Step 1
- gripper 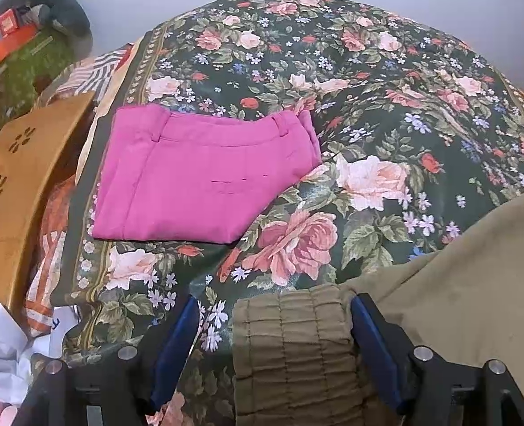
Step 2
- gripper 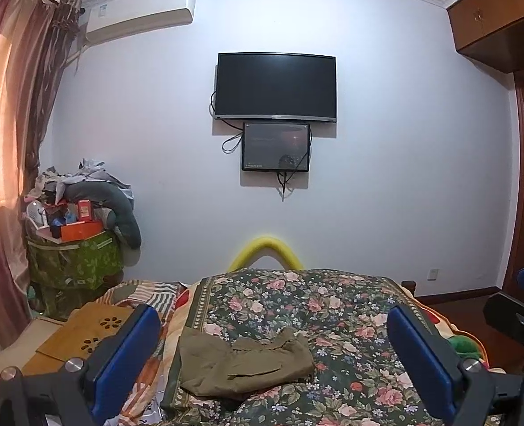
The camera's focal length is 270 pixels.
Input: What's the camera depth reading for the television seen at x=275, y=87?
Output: Estimated at 1530 mm.
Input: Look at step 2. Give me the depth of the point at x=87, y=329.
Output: The camera is 702 mm from the point at x=87, y=329.
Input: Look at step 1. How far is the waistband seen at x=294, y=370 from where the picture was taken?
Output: Looks like 94 mm.
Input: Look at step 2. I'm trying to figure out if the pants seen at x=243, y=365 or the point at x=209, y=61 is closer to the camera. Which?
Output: The pants seen at x=243, y=365 sits closer.
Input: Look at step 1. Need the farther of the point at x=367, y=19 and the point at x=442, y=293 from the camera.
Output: The point at x=367, y=19, I'd say.
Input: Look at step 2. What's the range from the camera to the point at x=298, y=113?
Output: Estimated at 1551 mm.
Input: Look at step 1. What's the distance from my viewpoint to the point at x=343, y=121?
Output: 257 mm from the camera.
